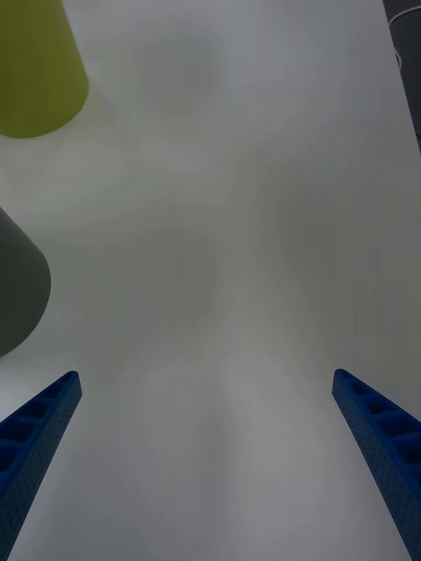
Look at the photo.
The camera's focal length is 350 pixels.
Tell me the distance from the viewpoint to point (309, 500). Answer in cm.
29.9 cm

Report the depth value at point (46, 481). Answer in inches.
12.9 in

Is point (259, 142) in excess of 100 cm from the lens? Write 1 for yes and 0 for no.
0

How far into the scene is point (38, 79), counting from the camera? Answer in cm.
39.1 cm

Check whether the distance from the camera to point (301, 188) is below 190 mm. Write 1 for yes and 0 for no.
0

